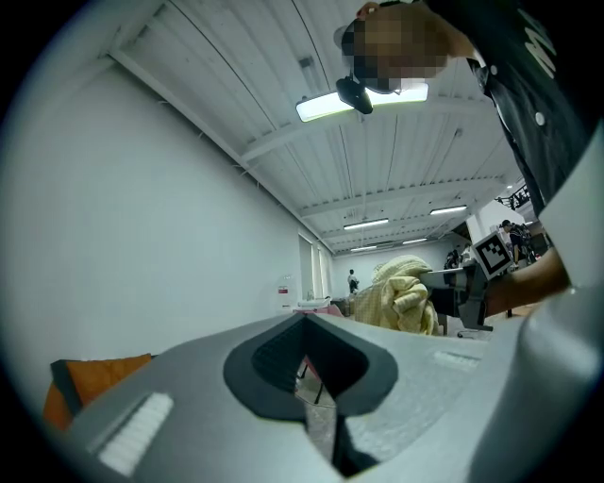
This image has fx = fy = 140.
Prompt: Identify the one closer to the camera: the spot at pixel 247,248 or the spot at pixel 286,141.
Response: spot at pixel 286,141

Prompt: Depth to the spot at pixel 299,208, please. In metres, please. Number only.
Response: 3.18

Prompt: How far does the spot at pixel 404,135 lie from the point of view of this shot (metres)? Number only.
Response: 1.38

Prompt: Would you say the spot at pixel 354,251 is behind the spot at pixel 243,210, depth-wise, from the camera's view? Yes or no?
Response: yes

Prompt: camera to the spot at pixel 433,241 distance pls
In metres, please. Number only.
Response: 4.25

